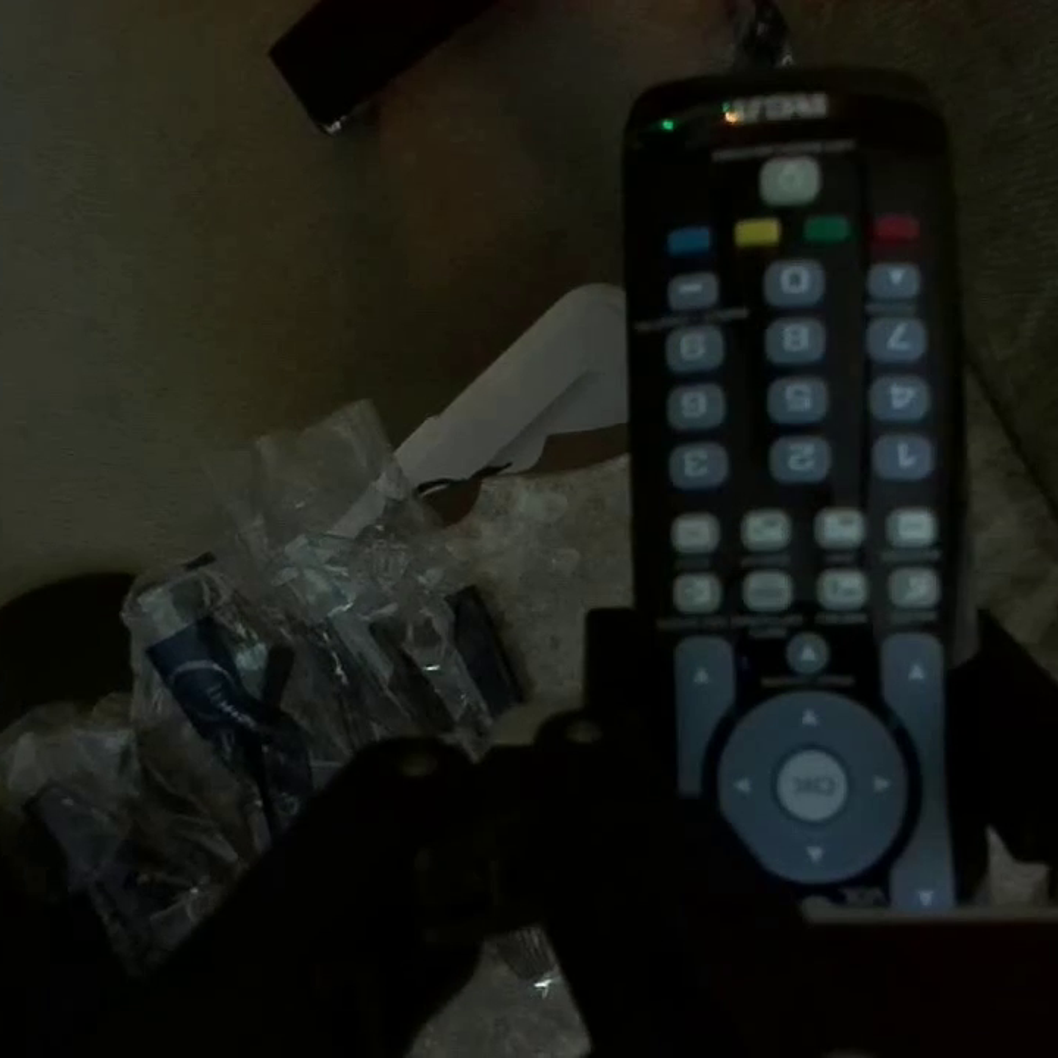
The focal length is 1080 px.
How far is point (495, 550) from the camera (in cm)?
41.1
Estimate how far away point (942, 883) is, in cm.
14.2
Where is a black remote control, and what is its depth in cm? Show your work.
Position in the image: (789, 232)
Opposite edges: (633, 496), (962, 488)
Span in pixels = sqrt((962 - 633)^2 + (496 - 488)^2) = 329 px
True span ≈ 4.5 cm
Depth = focal length * true span / span in pixels = 1080 * 4.5 / 329 = 14.8 cm
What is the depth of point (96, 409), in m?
1.02
